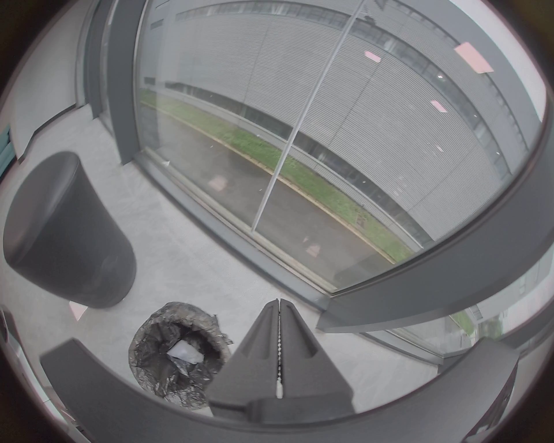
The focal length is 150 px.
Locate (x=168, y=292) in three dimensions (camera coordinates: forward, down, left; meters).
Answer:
(0.460, 0.268, 0.409)

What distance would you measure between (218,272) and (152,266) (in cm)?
28.3

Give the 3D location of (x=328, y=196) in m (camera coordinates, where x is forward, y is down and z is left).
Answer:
(0.383, -0.067, -0.136)

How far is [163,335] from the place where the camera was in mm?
265

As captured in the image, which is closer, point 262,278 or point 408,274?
point 408,274

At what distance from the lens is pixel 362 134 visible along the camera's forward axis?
0.256 metres

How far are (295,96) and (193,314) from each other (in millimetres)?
540

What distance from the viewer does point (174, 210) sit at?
659mm

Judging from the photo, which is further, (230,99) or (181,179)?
(181,179)

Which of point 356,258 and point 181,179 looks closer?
point 356,258

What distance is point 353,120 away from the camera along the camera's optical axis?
0.813 feet

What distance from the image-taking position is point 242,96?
1.035ft

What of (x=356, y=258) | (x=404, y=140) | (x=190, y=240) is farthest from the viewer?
(x=190, y=240)

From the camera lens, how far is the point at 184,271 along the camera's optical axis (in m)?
0.530

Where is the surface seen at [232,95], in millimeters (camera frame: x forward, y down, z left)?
(324, -344, 120)

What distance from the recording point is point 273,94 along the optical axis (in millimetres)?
285

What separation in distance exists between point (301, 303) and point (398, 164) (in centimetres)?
62.6

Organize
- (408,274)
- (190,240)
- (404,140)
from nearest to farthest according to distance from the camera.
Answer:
(404,140), (408,274), (190,240)

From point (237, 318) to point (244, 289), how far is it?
0.389 ft

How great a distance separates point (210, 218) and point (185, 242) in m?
0.159

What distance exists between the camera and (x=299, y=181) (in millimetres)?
397

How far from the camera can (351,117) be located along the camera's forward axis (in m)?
0.247

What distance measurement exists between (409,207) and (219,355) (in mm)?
553
